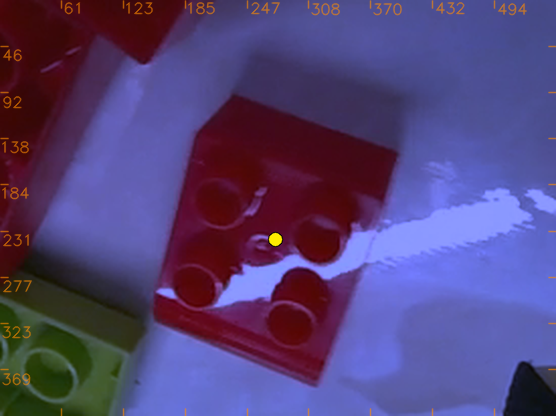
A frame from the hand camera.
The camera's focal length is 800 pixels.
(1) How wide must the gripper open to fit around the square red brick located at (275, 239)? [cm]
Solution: 3.1
